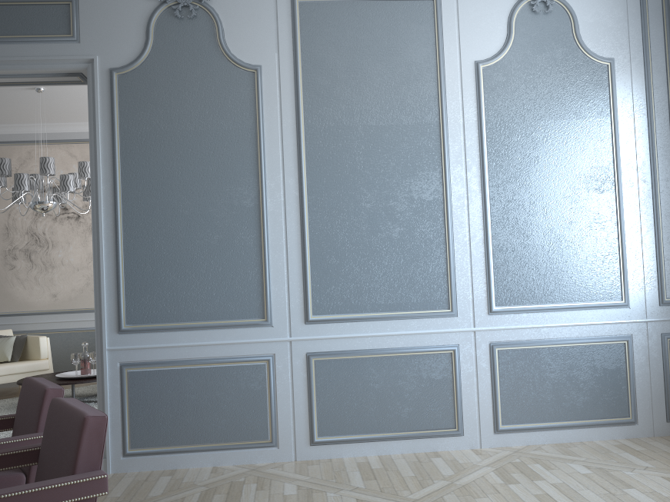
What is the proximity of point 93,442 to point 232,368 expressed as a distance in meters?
1.75

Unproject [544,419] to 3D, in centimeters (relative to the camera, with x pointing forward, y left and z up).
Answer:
(381, -117, -95)

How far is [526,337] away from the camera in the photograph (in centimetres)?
382

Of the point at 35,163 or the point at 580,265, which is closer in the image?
the point at 580,265

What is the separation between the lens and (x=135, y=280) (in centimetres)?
370

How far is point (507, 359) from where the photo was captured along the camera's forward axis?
3811 mm

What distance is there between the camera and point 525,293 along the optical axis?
12.6 feet

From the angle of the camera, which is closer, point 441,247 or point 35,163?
point 441,247

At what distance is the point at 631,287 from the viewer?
387 centimetres

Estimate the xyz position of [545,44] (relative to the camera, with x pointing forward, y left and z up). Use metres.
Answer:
(3.90, -1.21, 1.19)

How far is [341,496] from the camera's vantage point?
3080 mm

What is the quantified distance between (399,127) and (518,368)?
151 centimetres

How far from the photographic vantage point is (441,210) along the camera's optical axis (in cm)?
382

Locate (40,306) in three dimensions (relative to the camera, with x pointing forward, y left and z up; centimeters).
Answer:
(721, 309, -58)

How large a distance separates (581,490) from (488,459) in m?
0.63

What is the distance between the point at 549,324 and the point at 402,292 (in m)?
0.86

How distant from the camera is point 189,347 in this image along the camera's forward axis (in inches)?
146

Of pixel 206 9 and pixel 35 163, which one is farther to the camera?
pixel 35 163

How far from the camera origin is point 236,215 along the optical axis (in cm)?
375

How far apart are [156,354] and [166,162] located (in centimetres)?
104

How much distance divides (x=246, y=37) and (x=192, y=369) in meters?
1.85
